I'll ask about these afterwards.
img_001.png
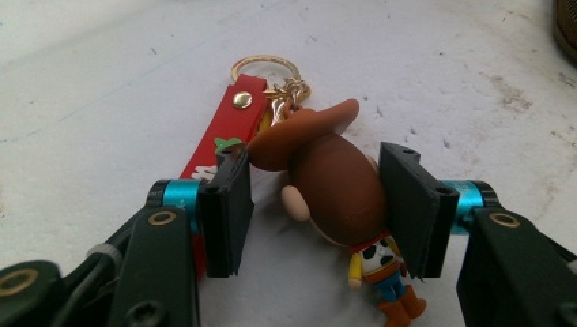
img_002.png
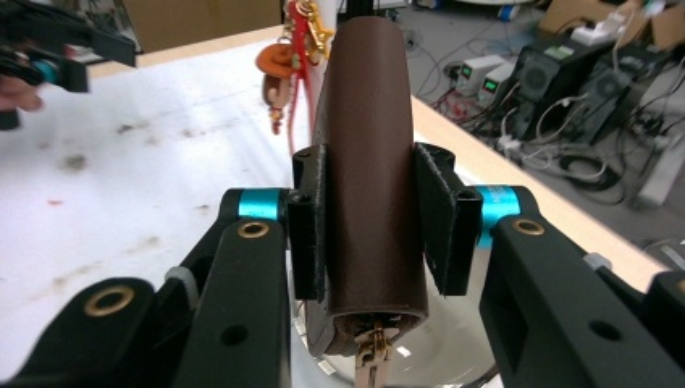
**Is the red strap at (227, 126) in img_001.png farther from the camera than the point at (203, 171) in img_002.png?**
no

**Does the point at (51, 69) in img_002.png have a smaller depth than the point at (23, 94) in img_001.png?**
no

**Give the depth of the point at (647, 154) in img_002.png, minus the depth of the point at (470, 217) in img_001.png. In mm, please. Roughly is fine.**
1359 mm

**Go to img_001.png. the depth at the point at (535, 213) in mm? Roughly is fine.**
about 108 mm

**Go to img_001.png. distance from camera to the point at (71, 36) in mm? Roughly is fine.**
about 160 mm

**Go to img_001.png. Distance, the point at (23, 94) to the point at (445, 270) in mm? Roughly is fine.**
about 196 mm

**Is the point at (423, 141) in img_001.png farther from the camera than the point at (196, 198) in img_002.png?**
no

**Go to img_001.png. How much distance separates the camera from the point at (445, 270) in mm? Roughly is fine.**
about 97 mm

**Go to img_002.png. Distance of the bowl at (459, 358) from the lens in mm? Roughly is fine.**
about 232 mm

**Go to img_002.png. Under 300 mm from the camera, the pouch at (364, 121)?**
yes

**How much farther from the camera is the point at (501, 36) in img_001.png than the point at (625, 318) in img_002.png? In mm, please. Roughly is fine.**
104 mm

